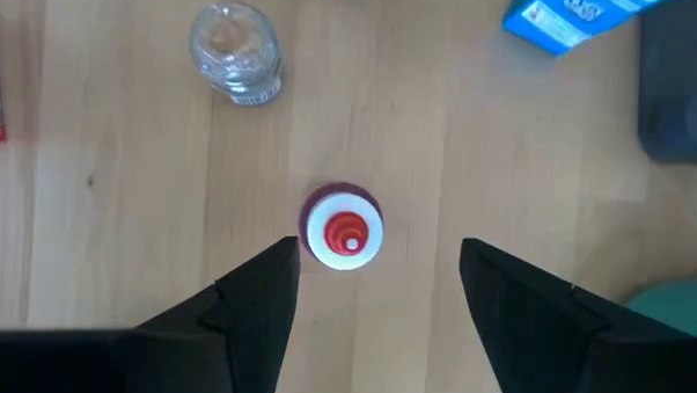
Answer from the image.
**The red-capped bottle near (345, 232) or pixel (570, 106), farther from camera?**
pixel (570, 106)

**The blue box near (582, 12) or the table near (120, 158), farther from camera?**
table

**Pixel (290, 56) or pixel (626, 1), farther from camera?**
pixel (290, 56)

